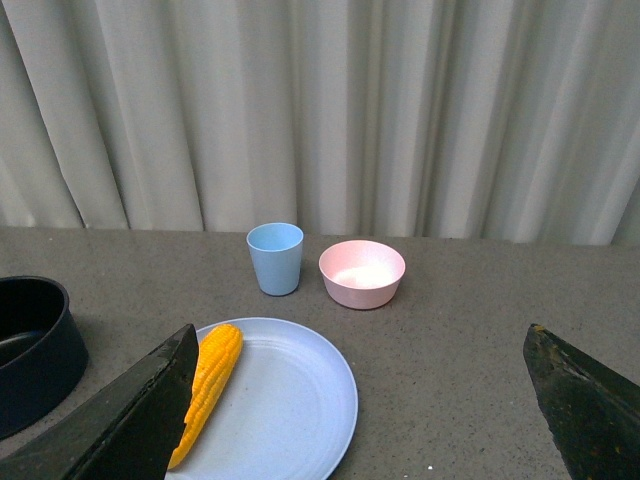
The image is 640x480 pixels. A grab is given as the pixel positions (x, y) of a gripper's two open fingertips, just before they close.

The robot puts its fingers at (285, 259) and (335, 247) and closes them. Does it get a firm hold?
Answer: No

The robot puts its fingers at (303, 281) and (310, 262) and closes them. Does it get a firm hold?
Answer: No

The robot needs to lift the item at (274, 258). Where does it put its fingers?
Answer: [[245, 267], [308, 263]]

